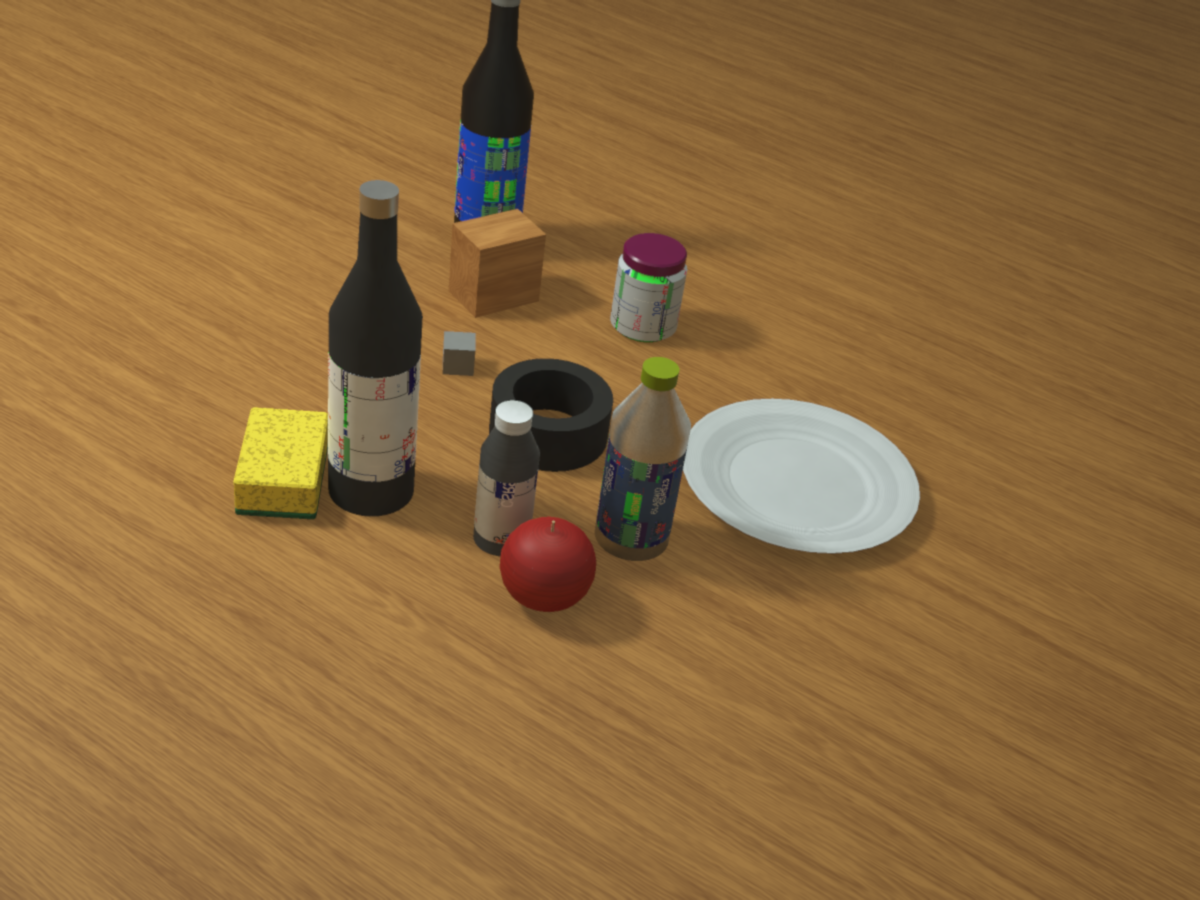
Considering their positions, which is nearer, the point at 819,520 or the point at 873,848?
the point at 873,848

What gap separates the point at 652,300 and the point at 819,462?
247 mm

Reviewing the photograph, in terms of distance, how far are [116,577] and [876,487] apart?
2.248 feet

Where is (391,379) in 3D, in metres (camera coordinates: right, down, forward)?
(-0.170, -0.057, 1.200)

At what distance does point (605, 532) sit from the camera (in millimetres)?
1277

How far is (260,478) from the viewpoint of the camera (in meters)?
1.25

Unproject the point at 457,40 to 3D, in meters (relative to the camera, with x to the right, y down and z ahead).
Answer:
(-0.203, -0.582, 2.094)

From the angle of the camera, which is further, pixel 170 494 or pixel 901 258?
pixel 901 258

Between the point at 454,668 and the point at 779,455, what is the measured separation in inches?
16.56

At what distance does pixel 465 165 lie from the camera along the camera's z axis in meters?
1.58

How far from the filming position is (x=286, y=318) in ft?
4.94

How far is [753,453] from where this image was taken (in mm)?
1415

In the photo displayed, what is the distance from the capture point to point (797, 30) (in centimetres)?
227.1

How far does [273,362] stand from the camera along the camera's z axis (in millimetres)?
1446

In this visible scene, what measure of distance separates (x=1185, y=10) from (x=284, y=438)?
1948mm

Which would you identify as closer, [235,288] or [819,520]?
[819,520]

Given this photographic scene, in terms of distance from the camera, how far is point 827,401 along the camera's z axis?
1.50 m
